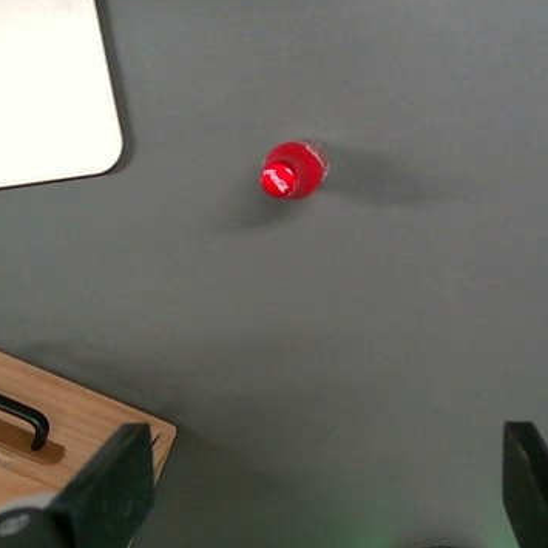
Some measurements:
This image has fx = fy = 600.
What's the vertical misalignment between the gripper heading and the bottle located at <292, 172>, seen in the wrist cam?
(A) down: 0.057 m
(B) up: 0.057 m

(B) up: 0.057 m

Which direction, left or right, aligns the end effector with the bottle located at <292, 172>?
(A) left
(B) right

(A) left

